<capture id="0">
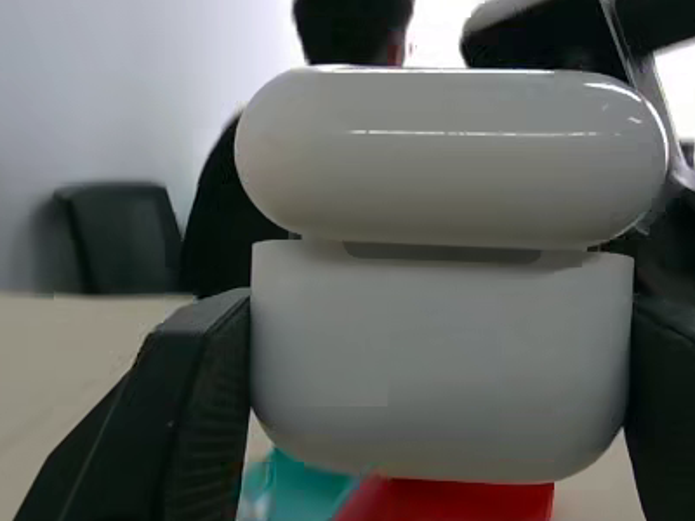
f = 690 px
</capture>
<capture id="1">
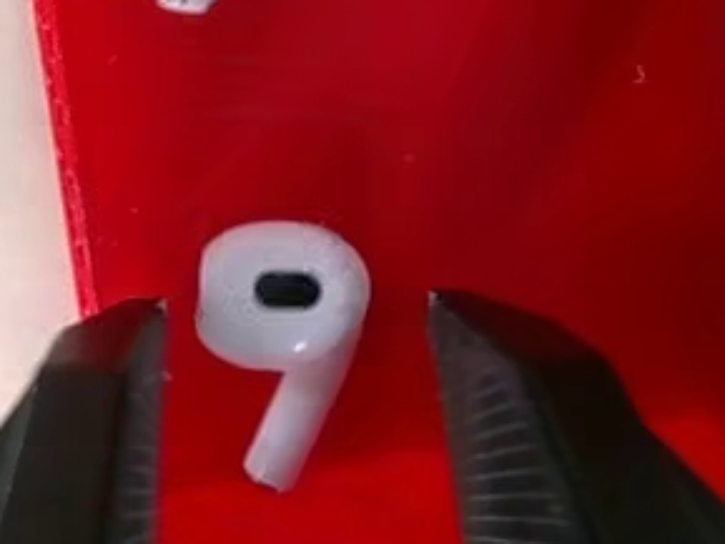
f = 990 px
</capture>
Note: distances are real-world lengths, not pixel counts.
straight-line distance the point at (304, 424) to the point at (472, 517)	3 centimetres
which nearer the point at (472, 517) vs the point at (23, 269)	the point at (472, 517)
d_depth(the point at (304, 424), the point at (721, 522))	5 centimetres
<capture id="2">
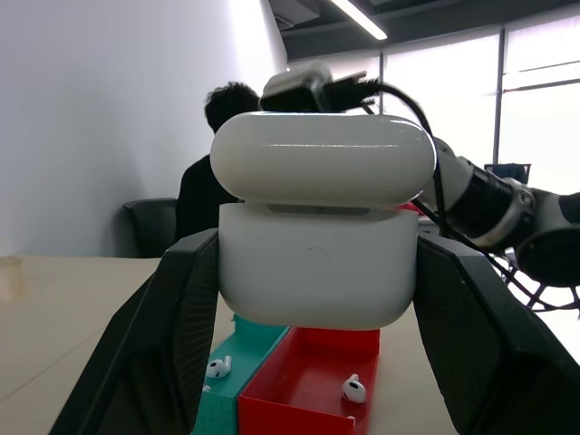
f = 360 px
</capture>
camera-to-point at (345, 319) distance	9 centimetres
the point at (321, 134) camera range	8 centimetres
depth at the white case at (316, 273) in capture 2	9 centimetres
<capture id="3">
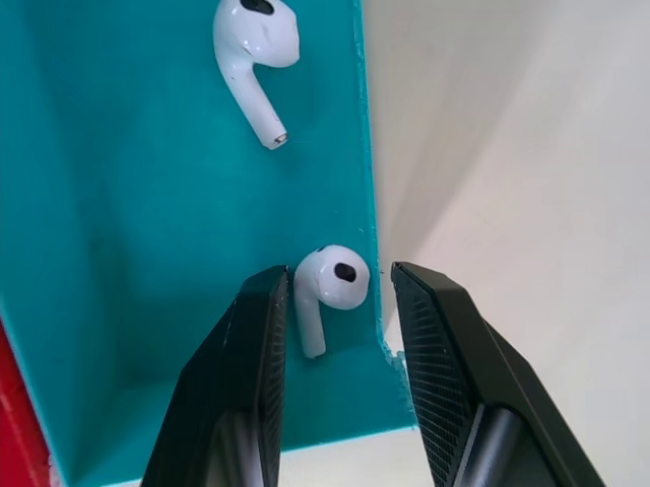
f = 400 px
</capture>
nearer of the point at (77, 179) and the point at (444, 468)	the point at (444, 468)
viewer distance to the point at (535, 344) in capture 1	8 centimetres
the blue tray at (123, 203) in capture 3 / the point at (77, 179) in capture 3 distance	1 centimetre
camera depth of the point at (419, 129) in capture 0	8 centimetres
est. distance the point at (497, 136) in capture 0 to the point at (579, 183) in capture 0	1 centimetre
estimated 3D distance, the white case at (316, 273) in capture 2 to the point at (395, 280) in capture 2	2 centimetres
